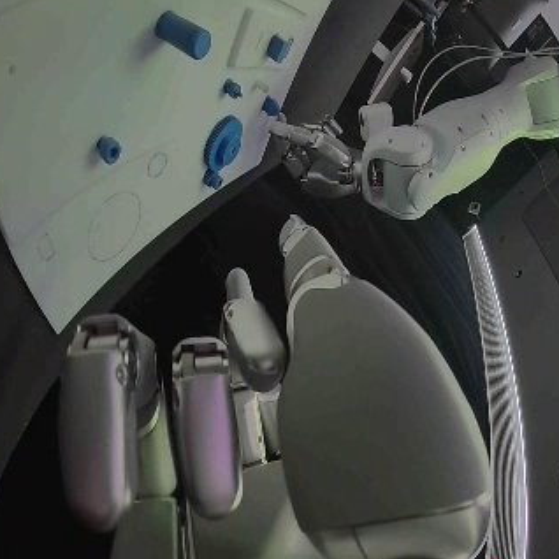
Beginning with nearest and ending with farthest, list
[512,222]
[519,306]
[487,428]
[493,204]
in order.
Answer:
[487,428] < [519,306] < [512,222] < [493,204]

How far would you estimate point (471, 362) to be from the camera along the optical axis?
3.852 ft

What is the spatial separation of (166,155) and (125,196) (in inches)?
2.04

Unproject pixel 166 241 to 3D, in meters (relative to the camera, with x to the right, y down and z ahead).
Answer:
(-0.160, -0.045, 0.317)

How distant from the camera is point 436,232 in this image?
1844 millimetres

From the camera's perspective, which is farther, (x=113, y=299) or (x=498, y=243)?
(x=498, y=243)

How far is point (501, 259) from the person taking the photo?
1.521 m

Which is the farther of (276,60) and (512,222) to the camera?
(512,222)

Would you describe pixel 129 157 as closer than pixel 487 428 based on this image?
Yes

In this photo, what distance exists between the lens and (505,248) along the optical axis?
60.54 inches

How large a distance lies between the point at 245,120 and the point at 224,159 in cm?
6.5

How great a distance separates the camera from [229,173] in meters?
0.371

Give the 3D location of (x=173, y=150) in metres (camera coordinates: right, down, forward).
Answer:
(-0.110, -0.108, 0.223)

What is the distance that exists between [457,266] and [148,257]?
7.515ft

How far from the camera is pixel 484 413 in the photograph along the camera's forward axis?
1.003 m

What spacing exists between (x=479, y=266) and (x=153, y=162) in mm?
2547

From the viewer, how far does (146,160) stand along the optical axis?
19.7cm

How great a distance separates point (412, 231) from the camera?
1599 mm

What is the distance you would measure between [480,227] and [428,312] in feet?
5.797

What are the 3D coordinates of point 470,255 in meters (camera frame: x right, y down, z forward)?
(1.981, -0.266, 1.980)

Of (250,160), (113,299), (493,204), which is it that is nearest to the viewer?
(113,299)

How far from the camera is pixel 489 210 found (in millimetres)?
2065

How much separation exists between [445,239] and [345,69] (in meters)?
1.979
